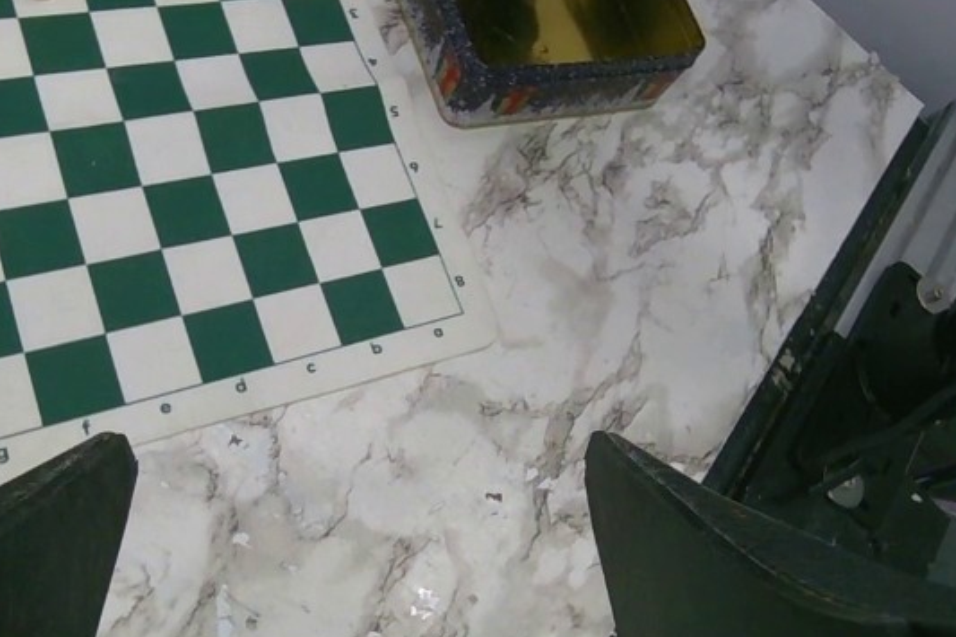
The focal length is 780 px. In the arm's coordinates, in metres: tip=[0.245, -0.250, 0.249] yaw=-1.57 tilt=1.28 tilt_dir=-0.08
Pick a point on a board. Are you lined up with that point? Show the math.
Board: at (104, 230)
Spot straight below the gripper: (231, 579)
Offset right in the image ≈ -0.077 m
Offset up in the image ≈ 0.166 m
Image right, in the arm's axes = (cos(yaw), sin(yaw)) = (cos(-1.57), sin(-1.57)) = (0.001, -1.000)
Image up, in the arm's axes = (-sin(yaw), cos(yaw)) = (1.000, 0.001)
Move = offset right × image right + offset up × image up = -0.077 × (0.001, -1.000) + 0.166 × (1.000, 0.001) = (0.166, 0.077) m
New position = tip + move = (0.245, -0.250) + (0.166, 0.077) = (0.411, -0.173) m
Length of the move = √(0.166² + 0.077²) = 0.183 m
Lined up (within 0.02 m)? 0.183 ≥ 0.02, so no
